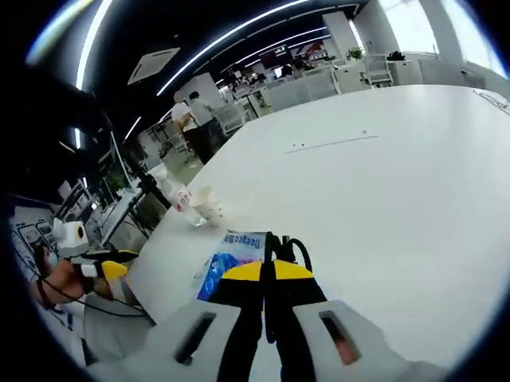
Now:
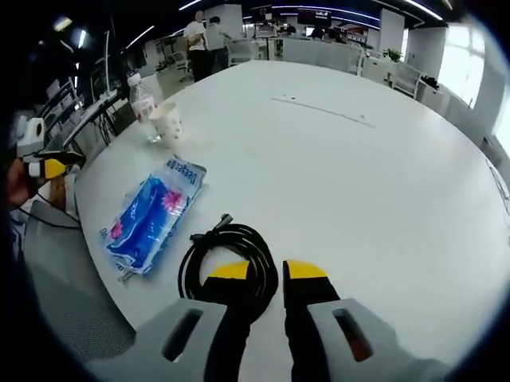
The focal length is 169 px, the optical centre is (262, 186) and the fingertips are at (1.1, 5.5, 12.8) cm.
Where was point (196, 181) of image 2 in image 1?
[261, 245]
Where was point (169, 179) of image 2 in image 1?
[236, 251]
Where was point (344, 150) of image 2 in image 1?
[364, 169]
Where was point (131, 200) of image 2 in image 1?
[203, 279]
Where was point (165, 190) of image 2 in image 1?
[236, 261]
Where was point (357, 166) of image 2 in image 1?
[380, 177]
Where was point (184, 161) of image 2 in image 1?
[242, 233]
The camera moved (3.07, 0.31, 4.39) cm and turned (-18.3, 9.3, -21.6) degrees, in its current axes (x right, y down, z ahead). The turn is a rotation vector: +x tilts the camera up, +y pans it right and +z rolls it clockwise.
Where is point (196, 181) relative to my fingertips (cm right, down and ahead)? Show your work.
In image 1: (261, 245)
Lens distortion: too large to triangulate
Estimated depth ≈ 23.0 cm
Right of the camera ≈ -9.5 cm
Down from the camera ≈ -0.7 cm
Offset = (right, down, depth) − fingertips = (-9.5, -0.7, 23.0) − (1.1, 5.5, 12.8) = (-10.6, -6.2, 10.2) cm
Is that point where the fingertips would close? no
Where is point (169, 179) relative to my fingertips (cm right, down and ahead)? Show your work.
In image 1: (236, 251)
Lens distortion: too large to triangulate
Estimated depth ≈ 24.3 cm
Right of the camera ≈ -15.1 cm
Down from the camera ≈ -1.1 cm
Offset = (right, down, depth) − fingertips = (-15.1, -1.1, 24.3) − (1.1, 5.5, 12.8) = (-16.2, -6.6, 11.5) cm
Is that point where the fingertips would close? no
